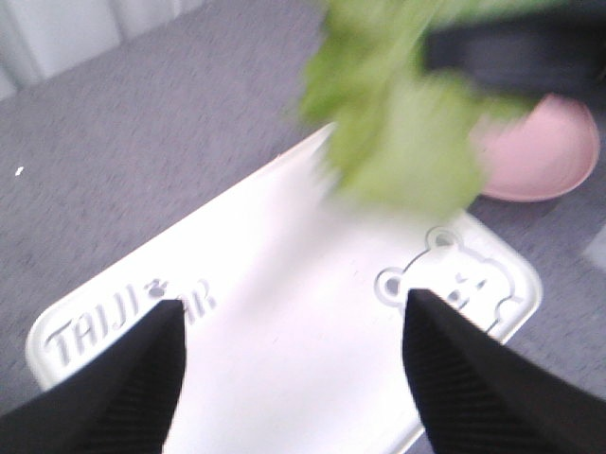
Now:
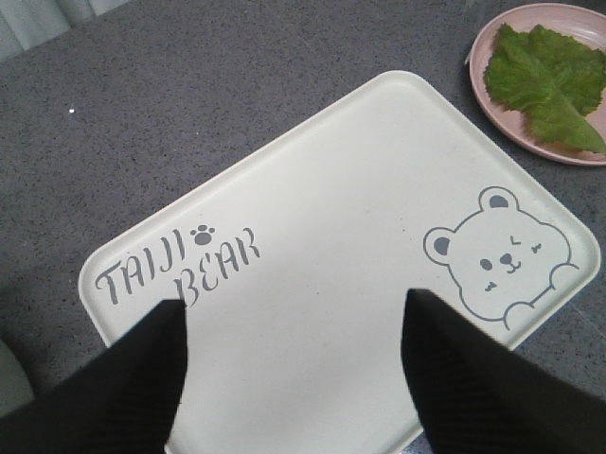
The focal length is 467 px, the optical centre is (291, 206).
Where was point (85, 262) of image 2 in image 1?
[34, 323]
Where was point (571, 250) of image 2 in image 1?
[514, 283]
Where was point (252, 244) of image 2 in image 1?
[207, 296]
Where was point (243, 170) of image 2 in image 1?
[197, 222]
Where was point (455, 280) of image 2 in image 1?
hidden
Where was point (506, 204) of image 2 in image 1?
[450, 243]
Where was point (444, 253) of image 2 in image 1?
[395, 293]
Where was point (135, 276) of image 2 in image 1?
[87, 335]
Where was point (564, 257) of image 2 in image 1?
[508, 291]
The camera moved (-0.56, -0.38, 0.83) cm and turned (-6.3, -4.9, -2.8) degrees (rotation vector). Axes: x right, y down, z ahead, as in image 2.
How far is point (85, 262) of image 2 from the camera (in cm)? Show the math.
Same point in image 1: (34, 323)
Lens distortion: small
Without the rotation = (34, 323) rotated by (6.3, 4.9, 2.8) degrees = (84, 255)
Disparity in y = 255 - 262 = -7 px, too small to triangulate
Depth ≈ 40.8 cm
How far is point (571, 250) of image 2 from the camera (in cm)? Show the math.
Same point in image 1: (514, 283)
Lens distortion: small
Without the rotation = (514, 283) rotated by (6.3, 4.9, 2.8) degrees = (559, 245)
Disparity in x = 559 - 571 = -12 px
Pixels from centre = 559 - 291 = 268 px
Depth = (focal length × move right - pixels from centre × move ahead) / disparity = (467 × (-0.56) - 268 × 0.83) / (-12) = (-261.52 - 222.44) / (-12) = -483.96 / (-12) = 40.3 cm
